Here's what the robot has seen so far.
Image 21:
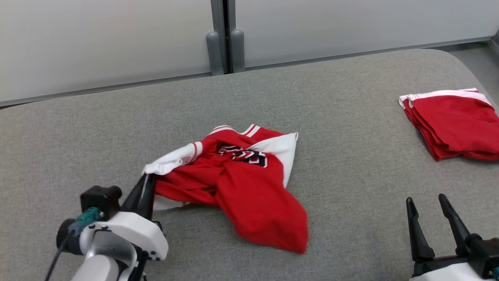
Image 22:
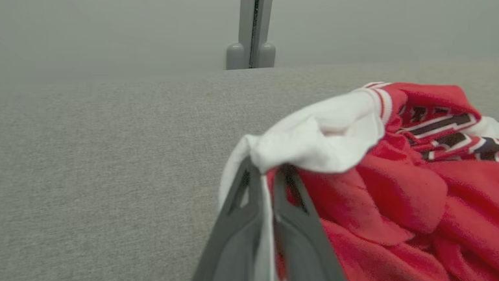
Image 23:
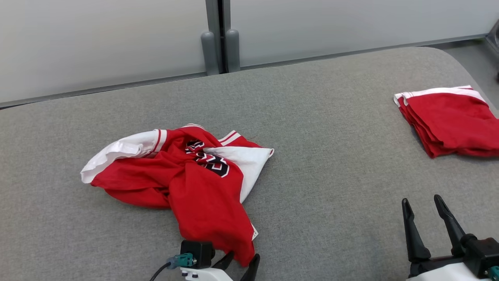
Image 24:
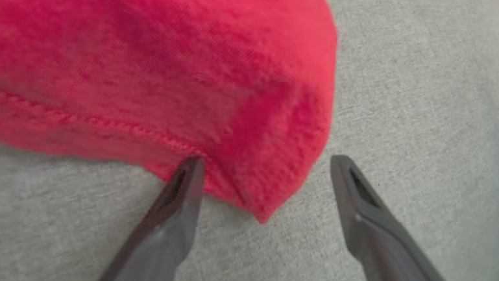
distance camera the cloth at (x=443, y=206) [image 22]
137 millimeters

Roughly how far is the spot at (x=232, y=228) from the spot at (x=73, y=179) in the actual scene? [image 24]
52 millimeters

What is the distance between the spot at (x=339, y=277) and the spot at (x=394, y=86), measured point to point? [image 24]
106 millimeters

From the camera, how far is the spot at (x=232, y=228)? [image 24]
111 millimeters

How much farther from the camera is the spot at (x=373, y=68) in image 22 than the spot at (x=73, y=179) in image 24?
310 millimeters

